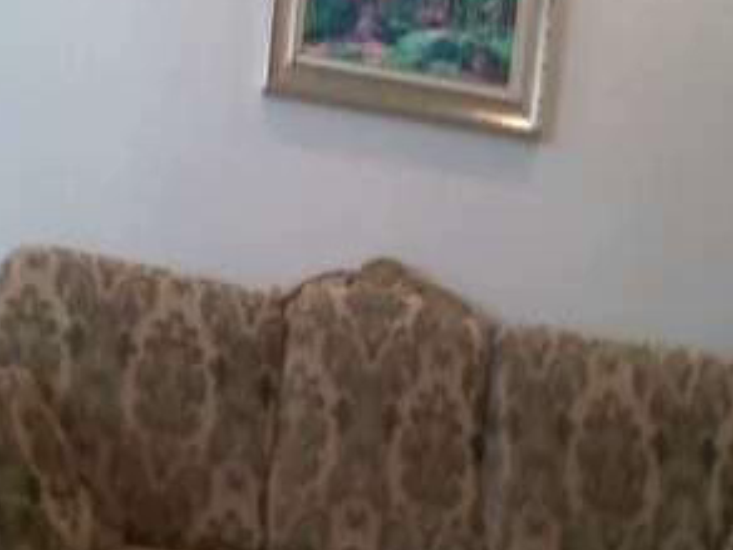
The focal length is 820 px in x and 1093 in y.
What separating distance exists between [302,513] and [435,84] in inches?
41.98

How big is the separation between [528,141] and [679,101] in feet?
1.544

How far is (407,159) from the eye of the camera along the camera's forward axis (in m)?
2.496

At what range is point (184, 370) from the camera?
205.8cm

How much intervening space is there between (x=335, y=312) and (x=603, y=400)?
724 millimetres

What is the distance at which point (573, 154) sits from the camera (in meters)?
2.543

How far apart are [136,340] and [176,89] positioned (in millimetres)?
651

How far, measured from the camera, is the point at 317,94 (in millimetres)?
2472

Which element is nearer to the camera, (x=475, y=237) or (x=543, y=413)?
(x=543, y=413)

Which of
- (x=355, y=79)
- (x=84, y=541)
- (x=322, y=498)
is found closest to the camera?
(x=84, y=541)

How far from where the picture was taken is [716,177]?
8.464 feet

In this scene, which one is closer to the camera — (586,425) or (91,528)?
(91,528)

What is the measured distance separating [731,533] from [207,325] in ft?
4.625

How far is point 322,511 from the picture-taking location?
204.1cm

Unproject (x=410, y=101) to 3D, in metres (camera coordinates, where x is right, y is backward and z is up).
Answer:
(0.127, -2.505, 0.389)

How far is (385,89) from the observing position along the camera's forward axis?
249.6 cm

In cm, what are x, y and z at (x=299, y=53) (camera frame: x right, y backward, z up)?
(-20.4, -246.1, 49.2)

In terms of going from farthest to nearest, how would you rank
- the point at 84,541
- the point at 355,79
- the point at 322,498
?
the point at 355,79, the point at 322,498, the point at 84,541

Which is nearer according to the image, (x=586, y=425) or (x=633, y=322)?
(x=586, y=425)

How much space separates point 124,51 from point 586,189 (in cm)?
142.1

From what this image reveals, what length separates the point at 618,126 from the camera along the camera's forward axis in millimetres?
2558

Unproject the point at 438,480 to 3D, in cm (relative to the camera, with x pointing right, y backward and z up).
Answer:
(18.0, -209.7, -39.8)

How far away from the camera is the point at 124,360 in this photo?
2036 millimetres
